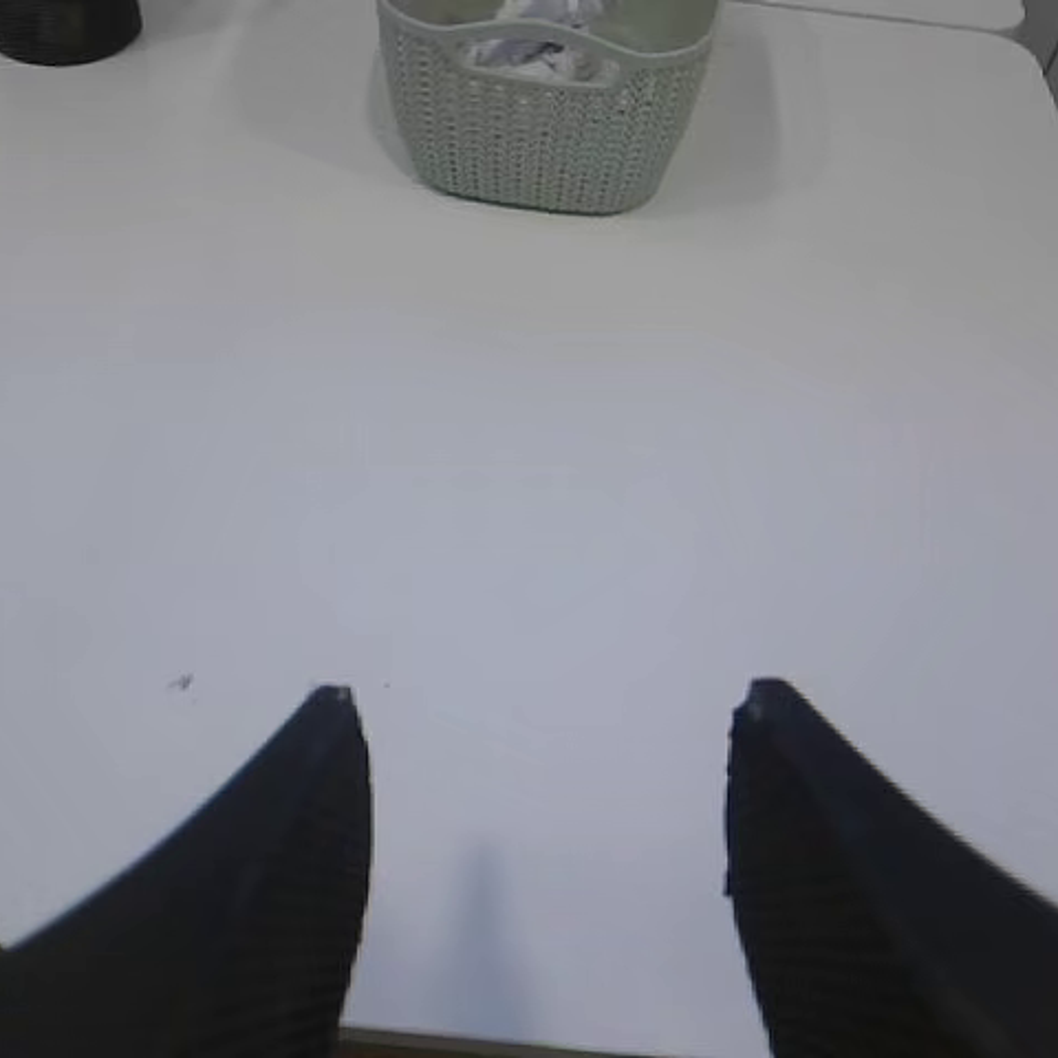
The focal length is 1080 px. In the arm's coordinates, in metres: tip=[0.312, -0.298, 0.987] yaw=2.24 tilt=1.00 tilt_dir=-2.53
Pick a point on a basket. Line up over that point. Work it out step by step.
Basket: pixel (501, 137)
Where the gripper would land: (463, 1001)
Offset right in the picture ≈ 0.009 m
Offset up in the picture ≈ 0.351 m
Picture right, in the arm's axes = (cos(yaw), sin(yaw)) = (cos(2.24), sin(2.24)) = (-0.620, 0.784)
Picture up, in the arm's axes = (-sin(yaw), cos(yaw)) = (-0.784, -0.620)
Move = offset right × picture right + offset up × picture up = 0.009 × (-0.620, 0.784) + 0.351 × (-0.784, -0.620) = (-0.281, -0.211) m
Target = tip + move = (0.312, -0.298) + (-0.281, -0.211) = (0.031, -0.509) m
Distance to move = √((-0.281)² + (-0.211)²) = 0.351 m
Lined up to begin with (within 0.02 m)? 0.351 ≥ 0.02, so no
